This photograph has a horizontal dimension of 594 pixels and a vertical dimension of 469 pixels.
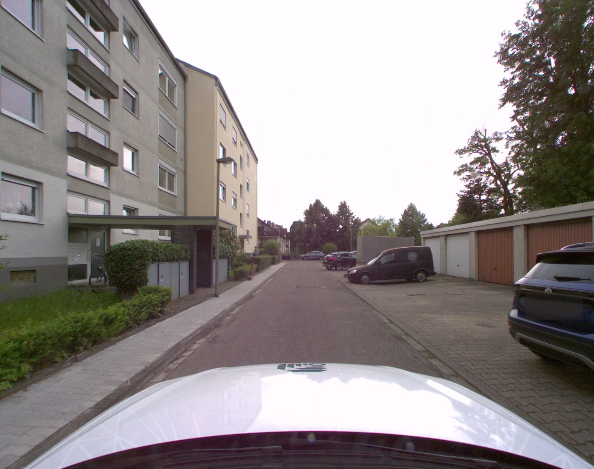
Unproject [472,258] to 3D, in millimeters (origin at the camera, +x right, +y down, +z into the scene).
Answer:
(8131, 1101, 13815)

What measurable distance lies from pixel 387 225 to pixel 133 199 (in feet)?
107

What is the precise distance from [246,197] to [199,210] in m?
12.1

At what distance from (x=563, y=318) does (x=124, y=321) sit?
598cm

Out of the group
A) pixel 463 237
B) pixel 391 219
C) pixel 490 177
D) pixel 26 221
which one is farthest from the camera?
pixel 391 219

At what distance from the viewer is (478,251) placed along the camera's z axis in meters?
13.6

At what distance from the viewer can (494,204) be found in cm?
2424

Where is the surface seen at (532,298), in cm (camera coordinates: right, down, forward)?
(280, 76, 352)

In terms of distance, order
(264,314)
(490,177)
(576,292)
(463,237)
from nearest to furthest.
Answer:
(576,292)
(264,314)
(463,237)
(490,177)

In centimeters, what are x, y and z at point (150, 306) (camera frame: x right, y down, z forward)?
(-293, 142, 590)

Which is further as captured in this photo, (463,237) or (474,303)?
(463,237)

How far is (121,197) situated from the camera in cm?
1315

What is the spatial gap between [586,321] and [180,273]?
29.1 feet

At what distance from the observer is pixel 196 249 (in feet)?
33.3

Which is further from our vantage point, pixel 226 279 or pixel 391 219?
pixel 391 219

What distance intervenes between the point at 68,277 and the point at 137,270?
120 inches

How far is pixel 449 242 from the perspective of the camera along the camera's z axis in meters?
16.3

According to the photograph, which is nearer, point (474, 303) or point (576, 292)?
point (576, 292)

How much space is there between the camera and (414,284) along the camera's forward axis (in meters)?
13.6

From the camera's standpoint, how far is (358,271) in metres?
14.3

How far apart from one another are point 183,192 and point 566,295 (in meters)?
20.1

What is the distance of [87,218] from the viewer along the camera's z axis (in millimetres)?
10083

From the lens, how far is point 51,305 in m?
6.99
